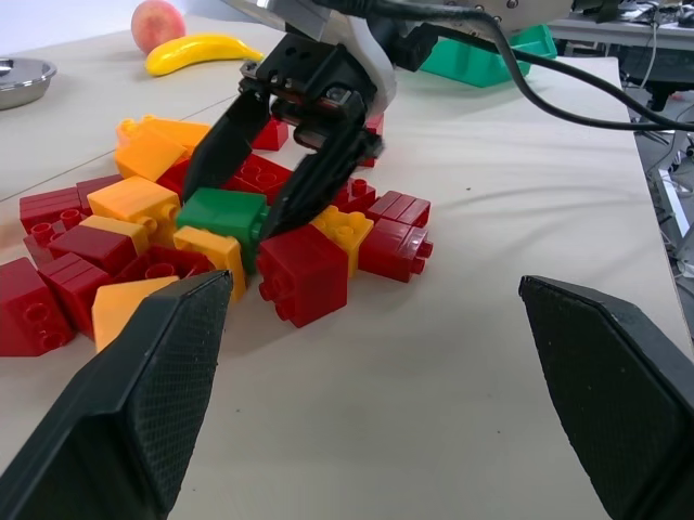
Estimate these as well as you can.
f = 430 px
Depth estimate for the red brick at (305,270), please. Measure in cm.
Its depth is about 18.6 cm.
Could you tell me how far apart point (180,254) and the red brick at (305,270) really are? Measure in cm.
approx 6.3 cm
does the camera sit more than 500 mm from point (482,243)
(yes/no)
No
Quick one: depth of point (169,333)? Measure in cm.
Close to 6.8 cm.
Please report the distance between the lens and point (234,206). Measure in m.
I'd estimate 0.219 m.
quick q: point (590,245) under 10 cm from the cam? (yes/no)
No
